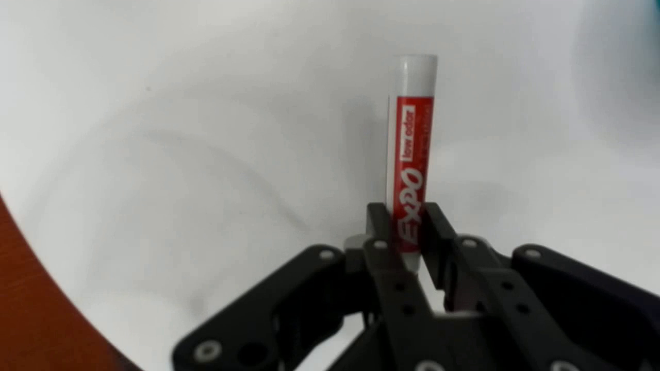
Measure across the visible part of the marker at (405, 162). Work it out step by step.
True span ≈ 1.6 cm
Endpoints: (387, 161), (428, 164)
Apparent span = √((428 - 387)² + (164 - 161)²) = 41 px
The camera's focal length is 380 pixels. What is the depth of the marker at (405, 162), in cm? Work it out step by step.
Distance from the camera = focal length · true span / apparent span = 380 · 1.6 / 41 = 14.8 cm
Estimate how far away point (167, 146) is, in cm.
23.1
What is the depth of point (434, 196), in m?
0.248
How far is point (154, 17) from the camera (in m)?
0.205
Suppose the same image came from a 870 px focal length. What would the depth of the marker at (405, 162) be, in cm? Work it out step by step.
Distance from the camera = focal length · true span / apparent span = 870 · 1.6 / 41 = 34.0 cm
